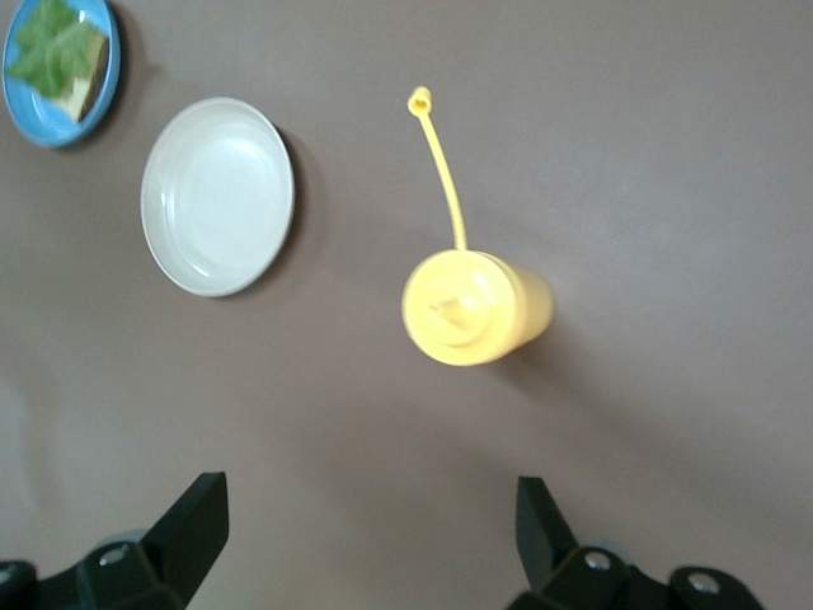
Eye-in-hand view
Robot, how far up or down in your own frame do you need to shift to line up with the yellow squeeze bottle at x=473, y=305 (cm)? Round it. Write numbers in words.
Up five centimetres.
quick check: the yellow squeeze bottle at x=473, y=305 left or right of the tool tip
Right.
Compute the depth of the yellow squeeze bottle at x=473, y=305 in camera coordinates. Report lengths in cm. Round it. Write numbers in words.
Twenty-five centimetres.
